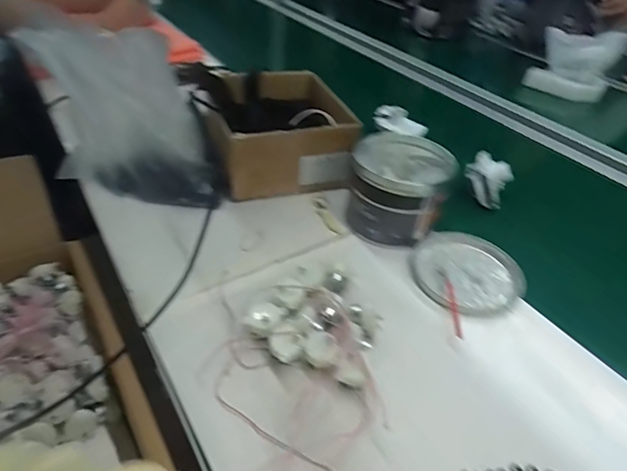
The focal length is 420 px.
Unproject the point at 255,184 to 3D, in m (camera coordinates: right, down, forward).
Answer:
(-0.082, -0.071, 0.593)

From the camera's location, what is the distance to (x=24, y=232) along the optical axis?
61.5 centimetres

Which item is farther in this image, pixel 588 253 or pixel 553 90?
pixel 553 90

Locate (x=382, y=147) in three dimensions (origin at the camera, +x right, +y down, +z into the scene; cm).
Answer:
(9.4, -12.0, 57.7)

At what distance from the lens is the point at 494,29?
144.2 cm

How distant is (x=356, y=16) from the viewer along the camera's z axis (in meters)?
1.716

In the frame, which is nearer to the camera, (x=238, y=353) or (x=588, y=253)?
(x=238, y=353)

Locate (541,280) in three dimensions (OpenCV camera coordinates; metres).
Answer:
(0.486, 0.095, 0.900)

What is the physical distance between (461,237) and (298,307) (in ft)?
0.817

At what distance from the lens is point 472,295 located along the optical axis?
488 mm

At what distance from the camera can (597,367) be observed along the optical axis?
0.442 metres

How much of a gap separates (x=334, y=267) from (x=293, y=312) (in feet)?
0.257

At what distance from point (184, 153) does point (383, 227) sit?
32.3 cm

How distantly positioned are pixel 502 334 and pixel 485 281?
6.8cm

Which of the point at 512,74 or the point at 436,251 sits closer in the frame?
the point at 436,251

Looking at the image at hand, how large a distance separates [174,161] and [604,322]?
0.854m

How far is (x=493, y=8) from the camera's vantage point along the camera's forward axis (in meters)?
1.501

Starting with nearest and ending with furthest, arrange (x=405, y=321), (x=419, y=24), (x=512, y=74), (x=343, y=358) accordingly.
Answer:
(x=343, y=358), (x=405, y=321), (x=419, y=24), (x=512, y=74)

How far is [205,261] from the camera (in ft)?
1.609

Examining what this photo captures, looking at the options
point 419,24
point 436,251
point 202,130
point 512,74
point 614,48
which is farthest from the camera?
point 512,74

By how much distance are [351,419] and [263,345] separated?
111 millimetres

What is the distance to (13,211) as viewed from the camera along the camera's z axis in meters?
0.594

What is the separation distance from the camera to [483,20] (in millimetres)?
1446
